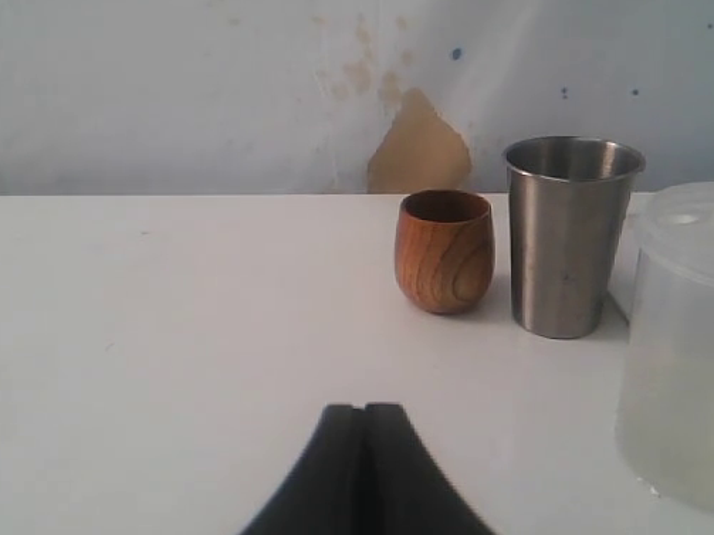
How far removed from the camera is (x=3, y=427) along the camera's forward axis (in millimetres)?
409

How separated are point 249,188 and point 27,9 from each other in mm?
272

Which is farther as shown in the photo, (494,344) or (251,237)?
(251,237)

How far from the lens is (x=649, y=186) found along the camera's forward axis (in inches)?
29.93

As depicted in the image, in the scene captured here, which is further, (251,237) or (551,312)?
(251,237)

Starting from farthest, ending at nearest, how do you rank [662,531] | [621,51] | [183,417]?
1. [621,51]
2. [183,417]
3. [662,531]

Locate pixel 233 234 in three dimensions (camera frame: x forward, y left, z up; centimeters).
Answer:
(64.6, 11.5, 3.0)

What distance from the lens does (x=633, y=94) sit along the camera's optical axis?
2.319ft

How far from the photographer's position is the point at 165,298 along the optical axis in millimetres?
542

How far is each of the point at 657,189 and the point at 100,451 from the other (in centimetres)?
62.7

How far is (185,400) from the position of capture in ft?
1.403

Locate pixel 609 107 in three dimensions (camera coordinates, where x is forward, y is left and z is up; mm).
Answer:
(714, -257, 163)

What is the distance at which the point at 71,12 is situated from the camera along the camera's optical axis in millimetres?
674

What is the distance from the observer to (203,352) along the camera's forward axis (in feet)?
1.556

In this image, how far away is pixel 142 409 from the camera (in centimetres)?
42.2

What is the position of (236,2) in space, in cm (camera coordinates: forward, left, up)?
(66.7, 11.5, 25.4)

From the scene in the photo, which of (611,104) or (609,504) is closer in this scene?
(609,504)

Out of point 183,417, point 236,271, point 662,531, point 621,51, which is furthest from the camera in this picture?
point 621,51

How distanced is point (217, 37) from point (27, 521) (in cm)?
48.7

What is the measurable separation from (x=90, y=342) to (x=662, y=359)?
365 mm

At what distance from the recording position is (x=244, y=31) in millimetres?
681

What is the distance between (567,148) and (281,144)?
344 millimetres

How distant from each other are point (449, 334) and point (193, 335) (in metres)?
0.180
